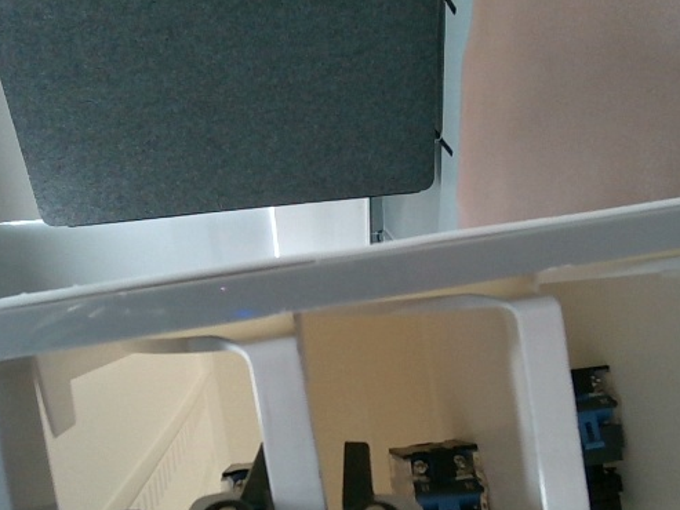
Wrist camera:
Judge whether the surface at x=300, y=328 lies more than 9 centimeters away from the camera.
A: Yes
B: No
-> A
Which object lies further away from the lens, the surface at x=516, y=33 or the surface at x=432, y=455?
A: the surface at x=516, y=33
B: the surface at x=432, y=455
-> A
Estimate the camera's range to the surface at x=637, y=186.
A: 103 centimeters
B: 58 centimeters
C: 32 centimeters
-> C
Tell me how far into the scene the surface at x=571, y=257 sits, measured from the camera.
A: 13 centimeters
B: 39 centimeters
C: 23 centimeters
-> A
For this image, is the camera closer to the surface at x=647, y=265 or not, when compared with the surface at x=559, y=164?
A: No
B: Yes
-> B
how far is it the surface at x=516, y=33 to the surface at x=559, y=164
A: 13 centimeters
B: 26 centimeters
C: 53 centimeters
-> A
